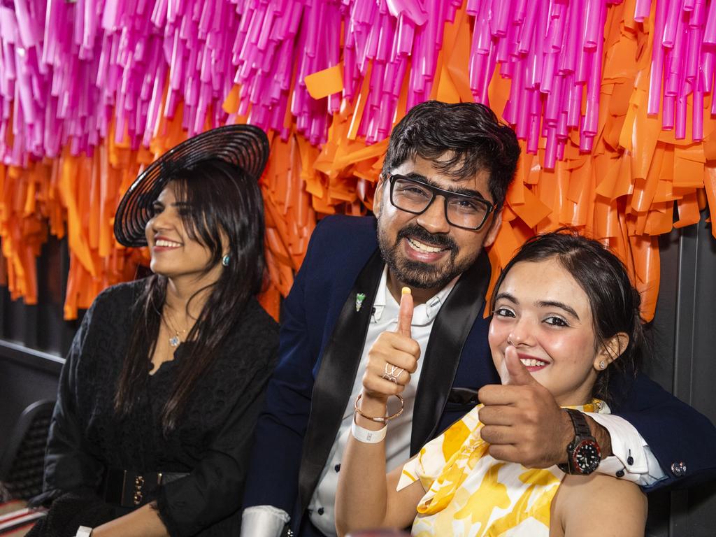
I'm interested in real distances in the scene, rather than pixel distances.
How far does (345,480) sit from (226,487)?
1.76 feet

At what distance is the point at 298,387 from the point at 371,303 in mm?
267

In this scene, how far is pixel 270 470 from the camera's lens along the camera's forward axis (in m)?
1.61

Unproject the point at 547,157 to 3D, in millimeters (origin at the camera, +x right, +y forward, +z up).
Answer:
(362, 1421, 212)

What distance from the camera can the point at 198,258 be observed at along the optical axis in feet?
6.08

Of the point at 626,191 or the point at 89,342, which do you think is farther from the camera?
the point at 89,342

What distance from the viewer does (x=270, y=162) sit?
196 cm

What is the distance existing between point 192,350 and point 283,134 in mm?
584

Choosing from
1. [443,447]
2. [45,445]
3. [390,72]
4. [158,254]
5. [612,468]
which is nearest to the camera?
[612,468]

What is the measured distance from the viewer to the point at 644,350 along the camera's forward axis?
4.79 ft

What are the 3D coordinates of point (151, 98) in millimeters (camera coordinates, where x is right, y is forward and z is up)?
(-578, 2082, 474)

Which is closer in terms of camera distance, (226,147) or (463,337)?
(463,337)

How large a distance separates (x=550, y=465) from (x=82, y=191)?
1.81 meters

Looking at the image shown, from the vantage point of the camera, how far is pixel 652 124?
49.8 inches

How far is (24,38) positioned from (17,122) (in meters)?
0.29

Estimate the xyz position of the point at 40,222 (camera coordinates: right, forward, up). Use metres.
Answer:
(-1.12, 2.63, 0.16)

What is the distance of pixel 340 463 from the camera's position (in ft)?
5.11

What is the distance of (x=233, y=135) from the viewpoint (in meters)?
1.84

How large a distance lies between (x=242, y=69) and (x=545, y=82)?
0.74 metres

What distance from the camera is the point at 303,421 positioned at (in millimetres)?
1676

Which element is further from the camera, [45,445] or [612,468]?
[45,445]

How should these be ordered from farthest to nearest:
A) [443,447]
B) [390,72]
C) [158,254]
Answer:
[158,254] → [390,72] → [443,447]

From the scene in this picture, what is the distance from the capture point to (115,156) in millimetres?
2168
